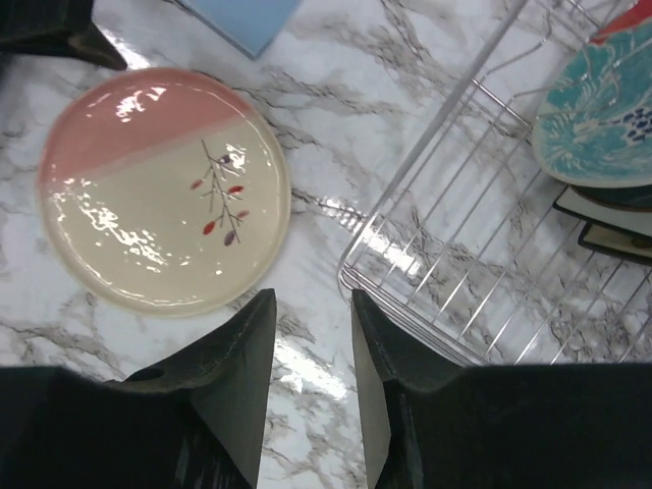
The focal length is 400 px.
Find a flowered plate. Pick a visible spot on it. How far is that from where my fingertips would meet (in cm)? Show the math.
Where the fingertips would meet: pixel (312, 299), depth ≈ 14.9 cm
Flowered plate: pixel (164, 183), depth ≈ 34.2 cm
Ahead = object depth − fingertip depth = 34.2 − 14.9 = 19.3 cm
Right of the fingertips ≈ -13.5 cm
Down from the fingertips ≈ -7.3 cm
Straight-line distance = √(ahead² + right² + down²) = √(19.3² + (-13.5)² + (-7.3)²) = 24.7 cm
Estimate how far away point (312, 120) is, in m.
0.36
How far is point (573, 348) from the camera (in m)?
0.40
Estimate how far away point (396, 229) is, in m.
0.37
